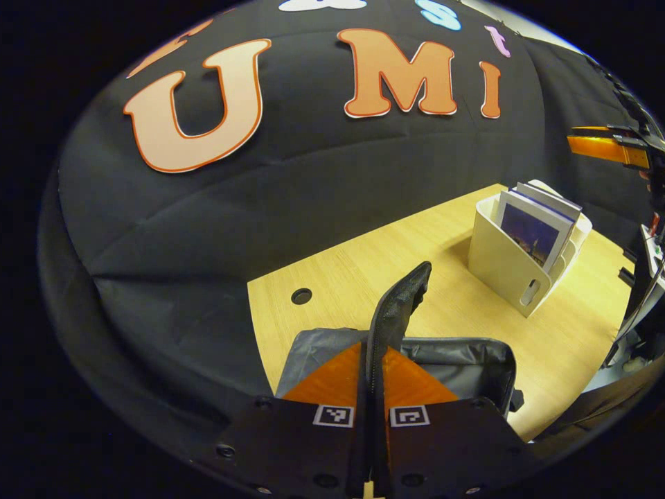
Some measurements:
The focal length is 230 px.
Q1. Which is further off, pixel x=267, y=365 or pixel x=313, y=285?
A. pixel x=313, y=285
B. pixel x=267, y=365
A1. A. pixel x=313, y=285

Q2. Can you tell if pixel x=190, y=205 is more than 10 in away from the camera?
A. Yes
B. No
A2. A. Yes

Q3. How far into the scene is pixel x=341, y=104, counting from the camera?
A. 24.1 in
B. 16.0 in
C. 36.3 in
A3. B. 16.0 in

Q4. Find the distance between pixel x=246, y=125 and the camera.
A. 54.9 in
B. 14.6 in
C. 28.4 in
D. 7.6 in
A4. B. 14.6 in

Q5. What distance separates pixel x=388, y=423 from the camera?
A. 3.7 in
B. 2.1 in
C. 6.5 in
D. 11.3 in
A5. B. 2.1 in

